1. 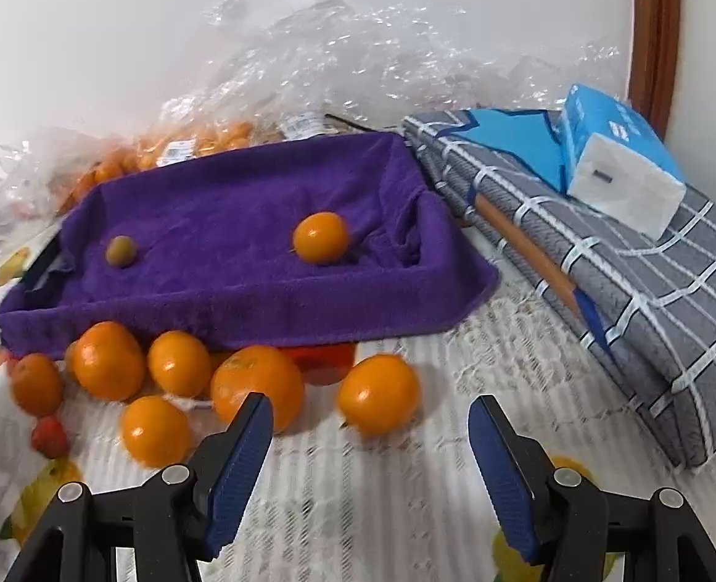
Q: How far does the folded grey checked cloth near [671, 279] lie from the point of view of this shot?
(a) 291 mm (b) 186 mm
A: b
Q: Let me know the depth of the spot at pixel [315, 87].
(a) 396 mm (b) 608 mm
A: a
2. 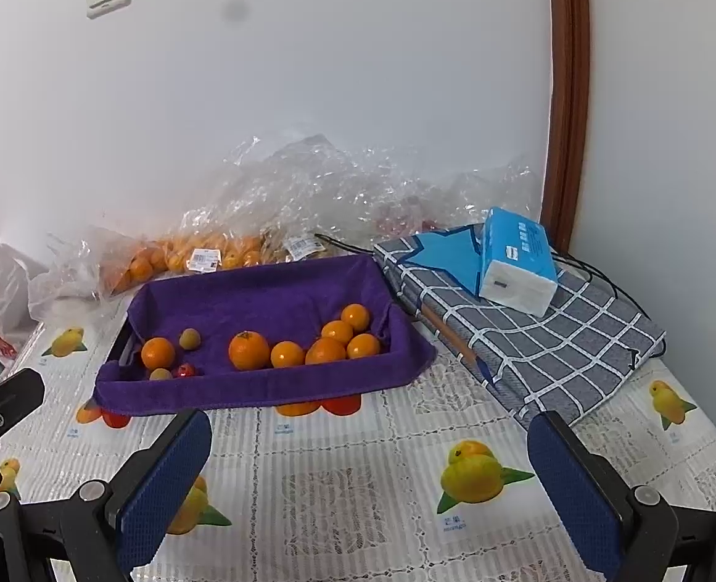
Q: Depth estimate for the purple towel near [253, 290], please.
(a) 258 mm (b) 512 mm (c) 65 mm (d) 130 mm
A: b
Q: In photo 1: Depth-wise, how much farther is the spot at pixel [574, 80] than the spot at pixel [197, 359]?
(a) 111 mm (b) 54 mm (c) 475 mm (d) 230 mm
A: d
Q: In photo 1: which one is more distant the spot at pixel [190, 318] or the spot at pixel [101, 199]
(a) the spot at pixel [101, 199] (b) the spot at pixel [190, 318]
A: a
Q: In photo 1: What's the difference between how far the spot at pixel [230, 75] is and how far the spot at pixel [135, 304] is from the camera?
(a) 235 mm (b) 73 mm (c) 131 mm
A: a
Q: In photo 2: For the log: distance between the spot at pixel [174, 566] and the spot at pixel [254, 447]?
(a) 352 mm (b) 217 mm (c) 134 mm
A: c
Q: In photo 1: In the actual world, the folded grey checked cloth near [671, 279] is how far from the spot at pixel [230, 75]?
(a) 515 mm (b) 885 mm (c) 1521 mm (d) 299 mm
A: a
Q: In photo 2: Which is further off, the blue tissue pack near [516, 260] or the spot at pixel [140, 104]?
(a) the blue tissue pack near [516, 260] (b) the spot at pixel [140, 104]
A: b
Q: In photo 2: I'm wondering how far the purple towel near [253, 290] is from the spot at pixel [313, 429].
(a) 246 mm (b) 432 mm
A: a
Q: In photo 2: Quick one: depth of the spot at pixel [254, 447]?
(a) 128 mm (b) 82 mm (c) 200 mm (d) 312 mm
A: d
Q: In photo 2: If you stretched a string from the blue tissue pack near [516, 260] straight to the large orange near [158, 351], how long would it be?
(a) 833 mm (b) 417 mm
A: b
